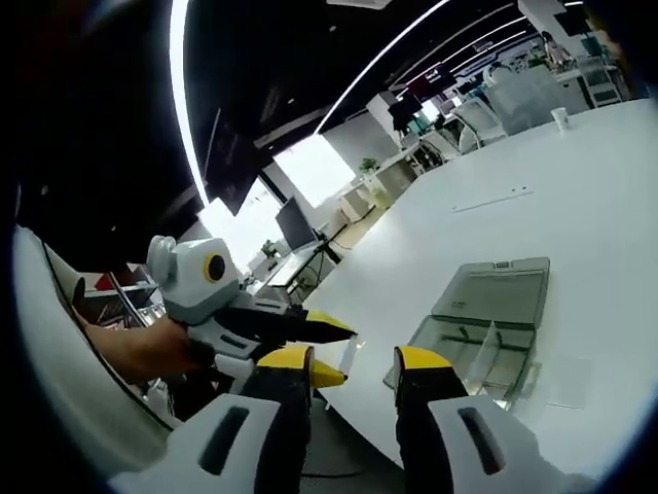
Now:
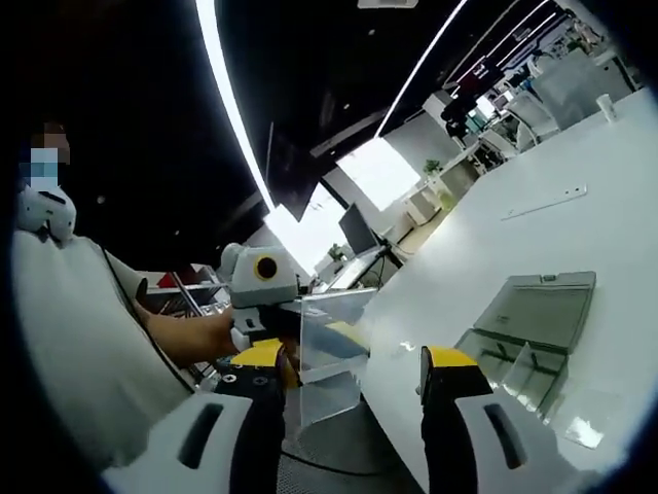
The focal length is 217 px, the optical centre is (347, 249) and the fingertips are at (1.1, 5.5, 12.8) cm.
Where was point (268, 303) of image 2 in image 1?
[220, 304]
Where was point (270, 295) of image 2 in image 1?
[221, 297]
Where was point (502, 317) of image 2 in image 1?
[458, 303]
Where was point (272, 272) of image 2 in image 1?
[221, 272]
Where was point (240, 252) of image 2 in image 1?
[177, 249]
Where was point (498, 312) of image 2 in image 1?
[453, 298]
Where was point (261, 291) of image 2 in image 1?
[211, 293]
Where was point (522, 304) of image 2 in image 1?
[478, 289]
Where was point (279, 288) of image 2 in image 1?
[227, 289]
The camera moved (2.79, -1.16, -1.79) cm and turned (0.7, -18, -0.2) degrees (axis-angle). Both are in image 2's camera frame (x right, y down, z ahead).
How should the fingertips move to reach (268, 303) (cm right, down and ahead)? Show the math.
In image 1: (220, 304)
Lens distortion: too large to triangulate
Depth ≈ 22.1 cm
Right of the camera ≈ -8.5 cm
Down from the camera ≈ 5.8 cm
Offset = (right, down, depth) - fingertips = (-8.5, 5.8, 22.1) - (1.1, 5.5, 12.8) = (-9.6, 0.3, 9.3) cm
Would the fingertips close on that exact spot? no
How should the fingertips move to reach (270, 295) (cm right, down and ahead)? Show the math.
In image 1: (221, 297)
Lens distortion: too large to triangulate
Depth ≈ 22.2 cm
Right of the camera ≈ -8.3 cm
Down from the camera ≈ 5.0 cm
Offset = (right, down, depth) - fingertips = (-8.3, 5.0, 22.2) - (1.1, 5.5, 12.8) = (-9.4, -0.5, 9.4) cm
Would the fingertips close on that exact spot? no
